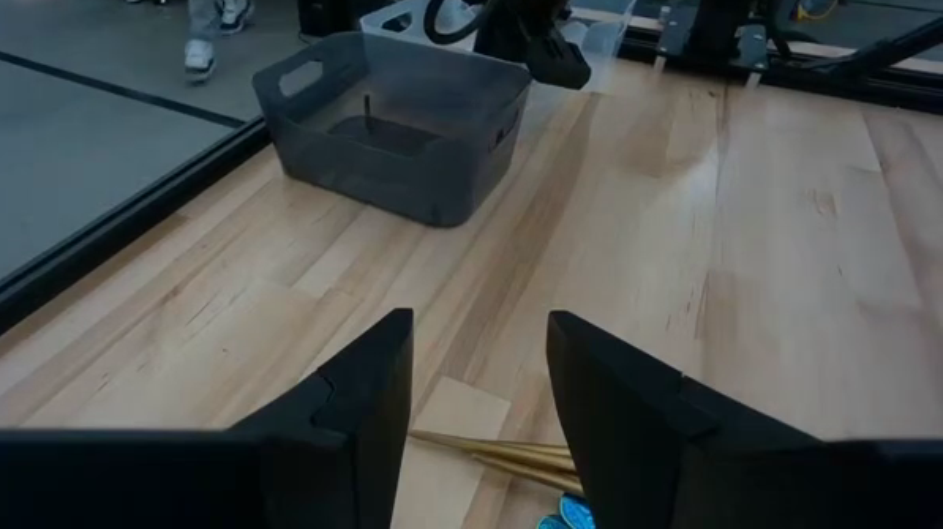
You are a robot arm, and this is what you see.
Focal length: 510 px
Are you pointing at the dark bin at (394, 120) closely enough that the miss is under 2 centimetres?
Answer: no
